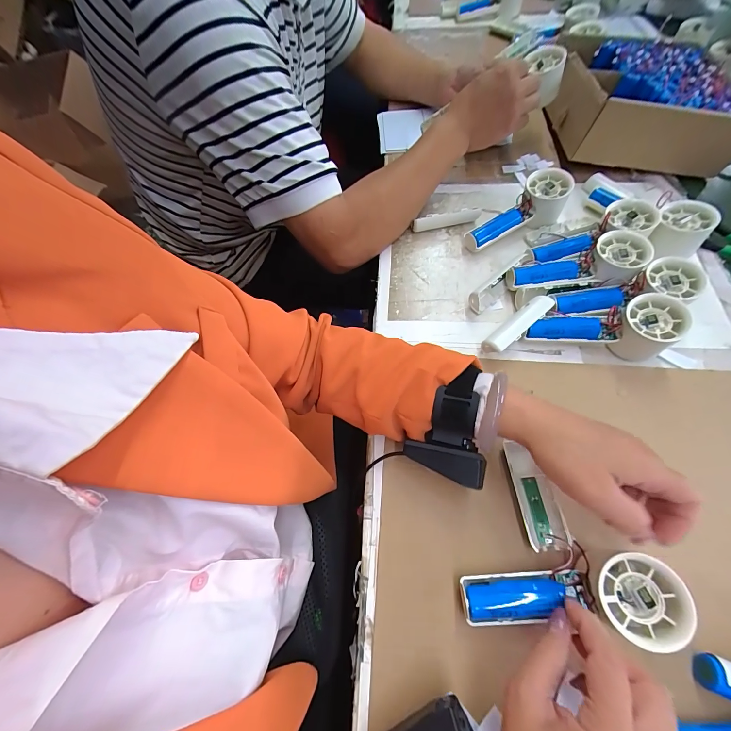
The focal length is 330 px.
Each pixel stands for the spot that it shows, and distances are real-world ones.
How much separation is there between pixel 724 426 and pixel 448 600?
12.66 inches

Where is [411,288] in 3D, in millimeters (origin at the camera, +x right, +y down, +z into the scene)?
(61, -102, 431)

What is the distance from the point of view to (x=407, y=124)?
0.651 meters

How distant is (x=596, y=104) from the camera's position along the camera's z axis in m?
0.433

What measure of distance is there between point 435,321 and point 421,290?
2.06 inches

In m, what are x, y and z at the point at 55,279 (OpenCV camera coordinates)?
(-0.148, -0.041, 0.155)

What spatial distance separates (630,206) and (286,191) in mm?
418

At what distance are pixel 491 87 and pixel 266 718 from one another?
66.3 cm

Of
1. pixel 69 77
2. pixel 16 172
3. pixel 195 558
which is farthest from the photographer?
pixel 69 77

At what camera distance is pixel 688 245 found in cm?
39.1

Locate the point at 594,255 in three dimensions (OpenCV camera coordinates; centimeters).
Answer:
(27.0, -12.9, 38.3)

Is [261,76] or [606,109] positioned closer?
[261,76]

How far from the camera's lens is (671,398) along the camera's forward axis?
13.25 inches

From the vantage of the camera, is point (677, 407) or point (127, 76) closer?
point (677, 407)

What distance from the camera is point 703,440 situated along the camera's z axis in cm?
31.8

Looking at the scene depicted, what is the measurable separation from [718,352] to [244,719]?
1.805ft

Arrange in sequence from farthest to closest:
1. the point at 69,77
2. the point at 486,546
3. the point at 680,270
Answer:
1. the point at 69,77
2. the point at 680,270
3. the point at 486,546

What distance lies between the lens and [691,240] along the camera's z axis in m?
0.388

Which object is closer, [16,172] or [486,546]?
[16,172]

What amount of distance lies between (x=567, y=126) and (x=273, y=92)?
444 mm

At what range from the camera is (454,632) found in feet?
0.867

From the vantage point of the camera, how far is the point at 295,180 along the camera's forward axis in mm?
371

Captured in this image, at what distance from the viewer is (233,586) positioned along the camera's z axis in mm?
226
